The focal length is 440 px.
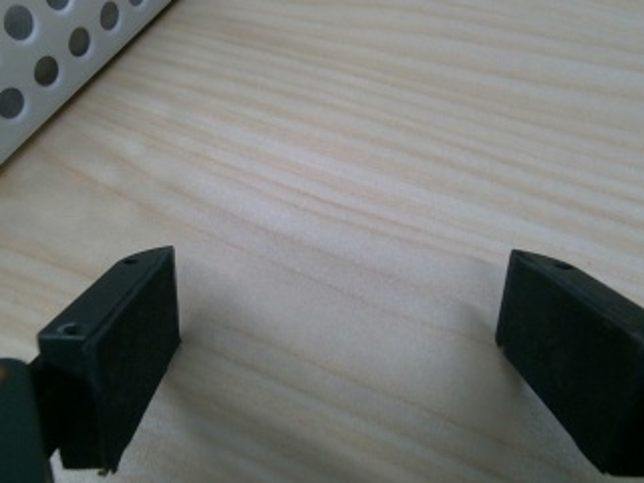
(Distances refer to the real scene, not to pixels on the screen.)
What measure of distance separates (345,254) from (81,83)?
0.332 ft

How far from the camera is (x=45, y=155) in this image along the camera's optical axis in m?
0.12

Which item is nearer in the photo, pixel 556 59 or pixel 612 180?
pixel 612 180

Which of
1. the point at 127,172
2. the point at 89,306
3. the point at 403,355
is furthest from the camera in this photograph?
the point at 127,172

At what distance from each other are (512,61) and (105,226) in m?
0.14

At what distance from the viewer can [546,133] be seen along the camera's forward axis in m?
0.14

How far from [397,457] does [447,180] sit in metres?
0.07

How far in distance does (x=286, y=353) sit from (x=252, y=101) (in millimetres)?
81

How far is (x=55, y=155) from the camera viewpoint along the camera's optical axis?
0.12 metres

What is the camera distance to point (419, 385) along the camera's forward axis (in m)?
0.10

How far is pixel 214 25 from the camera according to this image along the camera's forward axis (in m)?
0.16

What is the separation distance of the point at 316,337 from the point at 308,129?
2.54 inches

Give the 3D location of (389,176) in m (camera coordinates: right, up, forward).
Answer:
(0.019, 0.019, 0.126)

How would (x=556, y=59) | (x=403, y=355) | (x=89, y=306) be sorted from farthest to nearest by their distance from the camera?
(x=556, y=59) → (x=403, y=355) → (x=89, y=306)

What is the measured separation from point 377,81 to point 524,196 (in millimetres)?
59

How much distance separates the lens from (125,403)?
6.4 cm

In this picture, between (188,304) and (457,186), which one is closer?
(188,304)

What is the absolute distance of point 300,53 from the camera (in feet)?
0.49

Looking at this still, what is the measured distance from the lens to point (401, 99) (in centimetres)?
14.1

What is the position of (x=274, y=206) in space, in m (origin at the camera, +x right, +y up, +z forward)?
(-0.013, 0.010, 0.120)

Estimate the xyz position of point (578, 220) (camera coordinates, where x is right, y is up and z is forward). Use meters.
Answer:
(0.069, 0.006, 0.122)

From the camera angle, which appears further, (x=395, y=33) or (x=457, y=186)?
(x=395, y=33)

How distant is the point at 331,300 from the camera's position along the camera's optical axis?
108mm
